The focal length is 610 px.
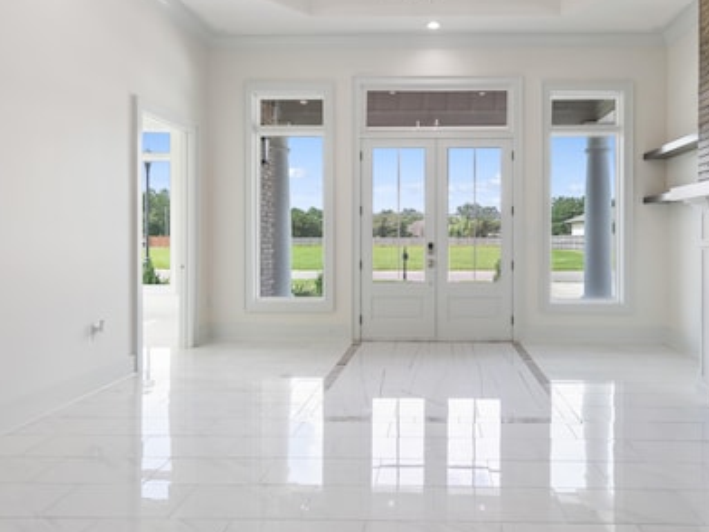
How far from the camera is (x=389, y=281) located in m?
6.96

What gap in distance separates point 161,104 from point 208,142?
1153 mm

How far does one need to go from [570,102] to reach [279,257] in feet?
12.4

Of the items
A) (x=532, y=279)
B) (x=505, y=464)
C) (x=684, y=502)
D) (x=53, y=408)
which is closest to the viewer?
(x=684, y=502)

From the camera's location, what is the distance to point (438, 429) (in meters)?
3.82

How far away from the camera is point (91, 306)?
16.1 feet

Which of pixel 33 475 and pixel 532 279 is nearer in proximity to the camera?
pixel 33 475

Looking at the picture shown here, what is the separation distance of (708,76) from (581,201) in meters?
2.55

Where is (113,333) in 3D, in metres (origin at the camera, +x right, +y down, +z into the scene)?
(-1.92, 0.53, 5.24)

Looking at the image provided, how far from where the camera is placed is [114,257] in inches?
205

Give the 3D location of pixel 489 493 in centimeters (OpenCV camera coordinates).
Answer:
(65, 107, 288)

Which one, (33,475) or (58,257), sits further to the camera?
(58,257)

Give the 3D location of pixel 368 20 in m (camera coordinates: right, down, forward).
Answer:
(0.15, -2.54, 6.19)

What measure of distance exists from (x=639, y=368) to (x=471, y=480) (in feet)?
9.95

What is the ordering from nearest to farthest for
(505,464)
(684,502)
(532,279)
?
(684,502)
(505,464)
(532,279)

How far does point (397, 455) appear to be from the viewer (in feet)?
11.3

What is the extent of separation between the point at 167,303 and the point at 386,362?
4125 mm

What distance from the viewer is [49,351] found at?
444 cm

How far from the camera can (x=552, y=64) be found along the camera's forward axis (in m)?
6.43

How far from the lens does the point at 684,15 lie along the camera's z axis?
557 centimetres

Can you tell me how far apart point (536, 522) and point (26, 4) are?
4.24 metres

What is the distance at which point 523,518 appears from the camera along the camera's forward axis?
2619 mm
